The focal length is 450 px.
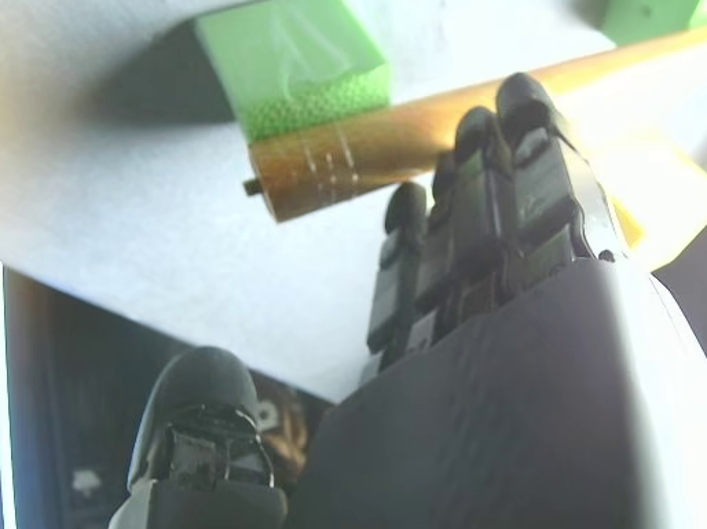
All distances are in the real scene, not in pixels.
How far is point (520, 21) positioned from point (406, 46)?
0.08 meters

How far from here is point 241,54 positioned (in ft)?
0.57

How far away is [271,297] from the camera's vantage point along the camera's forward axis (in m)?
0.38

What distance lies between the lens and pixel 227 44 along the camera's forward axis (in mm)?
181

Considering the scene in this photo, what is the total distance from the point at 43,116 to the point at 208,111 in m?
0.07

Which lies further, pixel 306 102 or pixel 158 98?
pixel 158 98

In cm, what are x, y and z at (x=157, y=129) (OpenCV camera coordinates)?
(-9.3, -6.5, 23.4)

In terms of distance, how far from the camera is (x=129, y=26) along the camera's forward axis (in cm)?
19.5

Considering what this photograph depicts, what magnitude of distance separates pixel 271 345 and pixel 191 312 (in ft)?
0.35

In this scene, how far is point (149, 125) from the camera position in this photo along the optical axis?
23.1 cm

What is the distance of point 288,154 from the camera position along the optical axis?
15.2 centimetres

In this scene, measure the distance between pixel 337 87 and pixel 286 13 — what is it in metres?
0.05

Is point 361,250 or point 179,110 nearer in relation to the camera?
point 179,110

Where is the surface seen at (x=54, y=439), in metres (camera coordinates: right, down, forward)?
(-0.296, 0.175, 0.489)

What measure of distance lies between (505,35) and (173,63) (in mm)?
194

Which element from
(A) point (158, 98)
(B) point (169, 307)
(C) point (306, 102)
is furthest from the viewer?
(B) point (169, 307)

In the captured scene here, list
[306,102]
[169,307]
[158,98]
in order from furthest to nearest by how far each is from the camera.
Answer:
[169,307] → [158,98] → [306,102]

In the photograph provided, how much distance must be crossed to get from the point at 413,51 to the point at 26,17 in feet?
0.57

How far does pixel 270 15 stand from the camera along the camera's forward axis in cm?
19.0

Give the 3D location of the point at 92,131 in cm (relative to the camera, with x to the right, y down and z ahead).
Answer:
(-11.6, -6.0, 22.2)

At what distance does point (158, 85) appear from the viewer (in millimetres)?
218

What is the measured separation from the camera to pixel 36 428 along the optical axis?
47.8cm

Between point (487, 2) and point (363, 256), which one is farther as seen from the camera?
point (363, 256)
